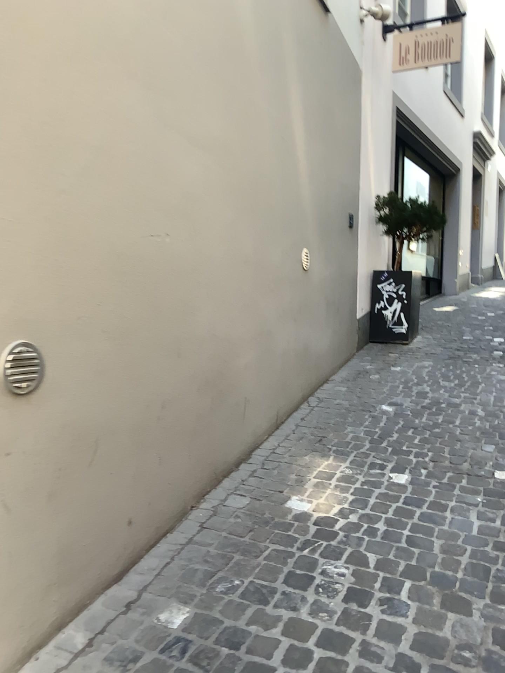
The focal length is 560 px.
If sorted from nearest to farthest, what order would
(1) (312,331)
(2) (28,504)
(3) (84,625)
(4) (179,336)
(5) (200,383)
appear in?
(2) (28,504) → (3) (84,625) → (4) (179,336) → (5) (200,383) → (1) (312,331)

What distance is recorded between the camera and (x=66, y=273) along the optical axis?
1.70 meters

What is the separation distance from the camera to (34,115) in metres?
1.56

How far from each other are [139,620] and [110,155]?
4.96 ft

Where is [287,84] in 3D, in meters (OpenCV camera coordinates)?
(0.21, -1.55, 3.47)

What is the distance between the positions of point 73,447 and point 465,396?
291 cm

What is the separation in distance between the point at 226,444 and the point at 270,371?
26.7 inches

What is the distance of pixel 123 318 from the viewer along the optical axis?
199 centimetres

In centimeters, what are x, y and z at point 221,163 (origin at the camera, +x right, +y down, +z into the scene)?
(-15, -81, 266)

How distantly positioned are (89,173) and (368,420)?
2.37 meters

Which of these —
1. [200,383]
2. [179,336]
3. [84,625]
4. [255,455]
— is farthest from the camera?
[255,455]

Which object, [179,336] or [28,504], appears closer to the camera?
[28,504]

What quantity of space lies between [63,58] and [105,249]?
58 centimetres

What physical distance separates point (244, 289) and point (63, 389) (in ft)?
4.71

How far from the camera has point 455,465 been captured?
9.16ft

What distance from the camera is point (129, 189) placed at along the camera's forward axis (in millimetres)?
1983

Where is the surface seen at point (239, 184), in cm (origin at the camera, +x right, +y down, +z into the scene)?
(-7, -77, 286)

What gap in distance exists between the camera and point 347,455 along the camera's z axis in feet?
9.85

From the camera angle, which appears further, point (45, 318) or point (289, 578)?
point (289, 578)

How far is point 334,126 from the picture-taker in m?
4.64

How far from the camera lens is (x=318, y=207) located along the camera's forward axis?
14.0ft

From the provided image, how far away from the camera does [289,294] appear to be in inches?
143
